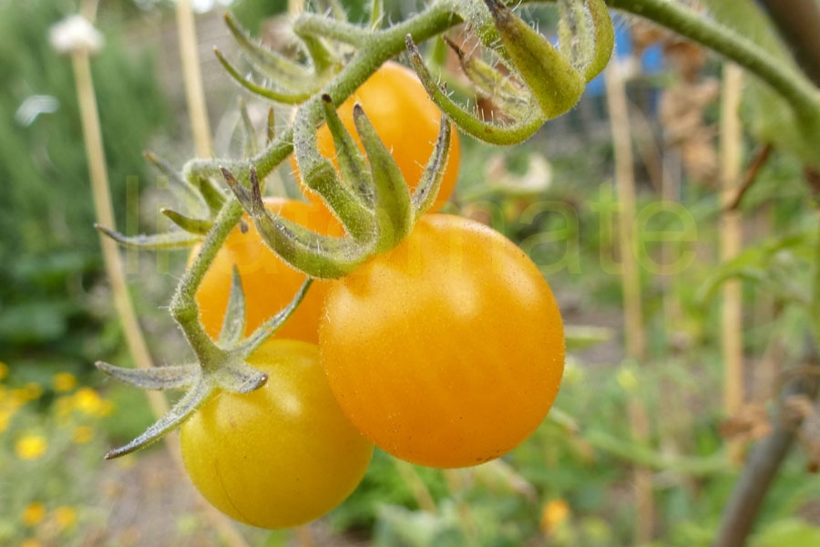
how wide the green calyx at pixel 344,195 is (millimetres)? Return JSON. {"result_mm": 25}
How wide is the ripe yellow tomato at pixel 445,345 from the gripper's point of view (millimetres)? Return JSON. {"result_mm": 29}
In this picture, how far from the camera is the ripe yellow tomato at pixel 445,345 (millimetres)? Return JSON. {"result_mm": 106}
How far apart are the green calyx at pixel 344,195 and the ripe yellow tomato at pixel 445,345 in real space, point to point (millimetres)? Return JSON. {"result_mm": 22}
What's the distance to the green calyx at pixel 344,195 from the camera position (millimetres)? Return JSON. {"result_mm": 109}
